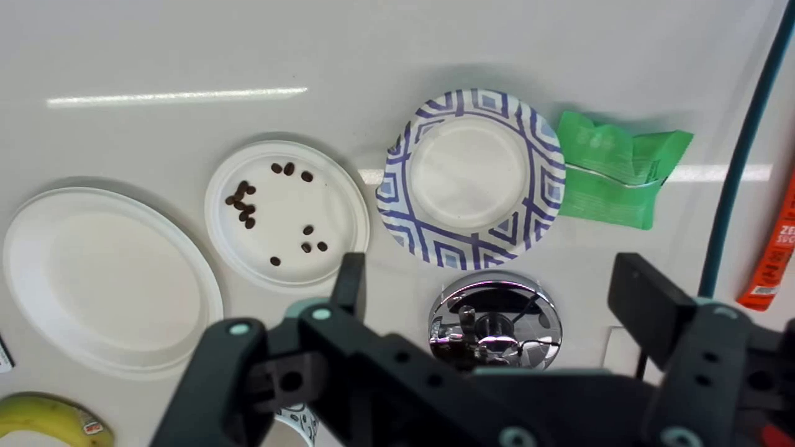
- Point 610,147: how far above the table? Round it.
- It's 2 centimeters up.
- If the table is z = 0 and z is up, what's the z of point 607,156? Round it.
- It's 2 centimeters up.
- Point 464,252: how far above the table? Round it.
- It's 3 centimeters up.
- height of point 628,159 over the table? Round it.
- It's 2 centimeters up.
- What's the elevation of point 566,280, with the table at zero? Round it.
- It's 0 centimeters up.
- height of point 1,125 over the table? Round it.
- Its height is 0 centimeters.
